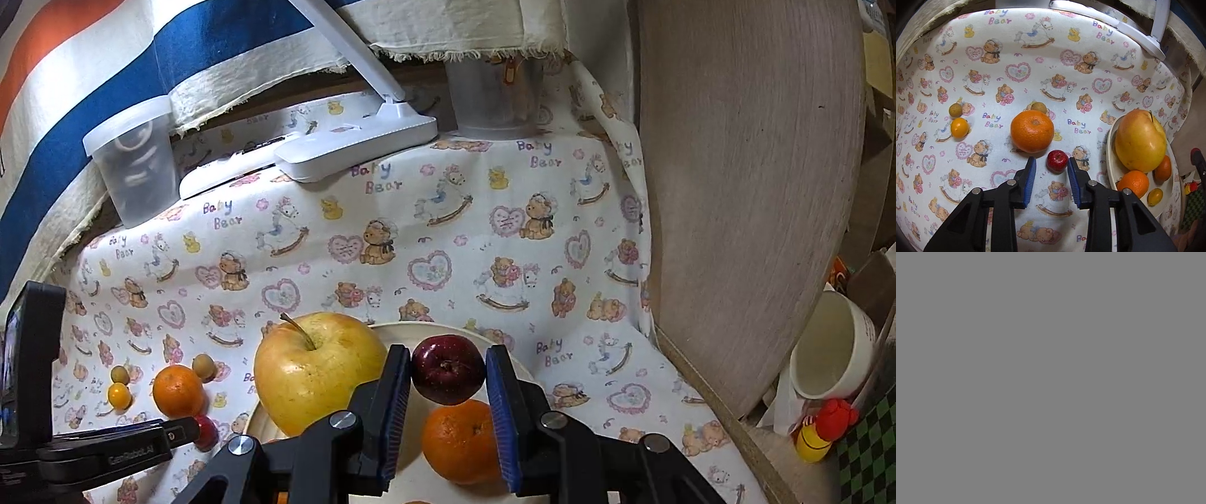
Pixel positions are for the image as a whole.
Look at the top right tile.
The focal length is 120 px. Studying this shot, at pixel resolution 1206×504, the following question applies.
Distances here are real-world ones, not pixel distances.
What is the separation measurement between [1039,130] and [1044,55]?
0.096m

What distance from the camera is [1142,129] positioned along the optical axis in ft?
0.347

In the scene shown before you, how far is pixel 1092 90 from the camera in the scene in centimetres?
17.8

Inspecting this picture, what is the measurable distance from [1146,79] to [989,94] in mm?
277

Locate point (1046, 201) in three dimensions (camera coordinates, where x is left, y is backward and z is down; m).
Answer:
(0.005, -0.117, 0.080)

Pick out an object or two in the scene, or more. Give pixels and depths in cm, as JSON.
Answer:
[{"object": "small yellow-orange fruit", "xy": [959, 127], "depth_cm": 12.2}, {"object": "small red apple", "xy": [1057, 161], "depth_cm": 12.8}, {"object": "big orange", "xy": [1031, 130], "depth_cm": 12.1}]

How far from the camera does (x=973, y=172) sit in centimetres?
11.6

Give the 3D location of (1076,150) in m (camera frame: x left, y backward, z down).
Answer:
(-0.035, -0.158, 0.029)

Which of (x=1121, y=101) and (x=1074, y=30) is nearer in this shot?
(x=1074, y=30)

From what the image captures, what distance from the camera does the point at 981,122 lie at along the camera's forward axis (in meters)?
0.154

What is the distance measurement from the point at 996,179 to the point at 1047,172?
0.201 ft

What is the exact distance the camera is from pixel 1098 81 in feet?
0.541

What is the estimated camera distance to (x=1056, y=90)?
0.176 metres

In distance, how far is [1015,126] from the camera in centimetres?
12.2

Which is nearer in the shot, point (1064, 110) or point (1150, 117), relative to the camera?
point (1150, 117)

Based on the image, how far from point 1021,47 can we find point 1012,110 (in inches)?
3.66

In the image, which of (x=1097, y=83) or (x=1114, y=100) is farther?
(x=1114, y=100)

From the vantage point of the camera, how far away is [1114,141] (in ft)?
0.520
